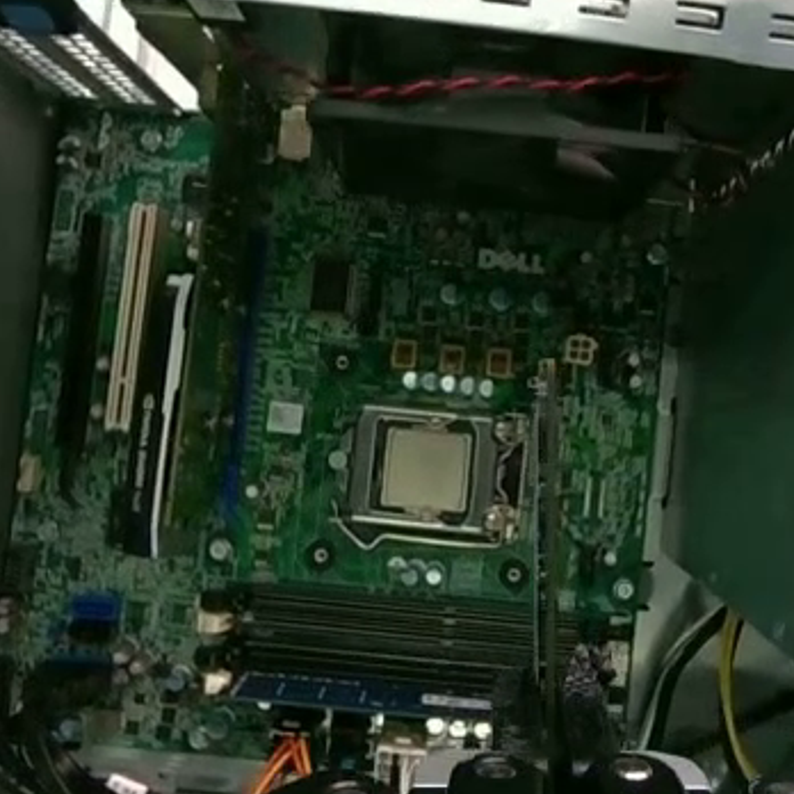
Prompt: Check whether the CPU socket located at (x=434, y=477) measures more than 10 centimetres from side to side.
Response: No

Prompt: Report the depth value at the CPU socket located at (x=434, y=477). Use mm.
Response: I'd estimate 347 millimetres.

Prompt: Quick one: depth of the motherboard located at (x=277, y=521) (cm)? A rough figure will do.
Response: 35 centimetres or so.

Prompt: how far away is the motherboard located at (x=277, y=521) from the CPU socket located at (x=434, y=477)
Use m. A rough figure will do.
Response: 0.06 metres or so.

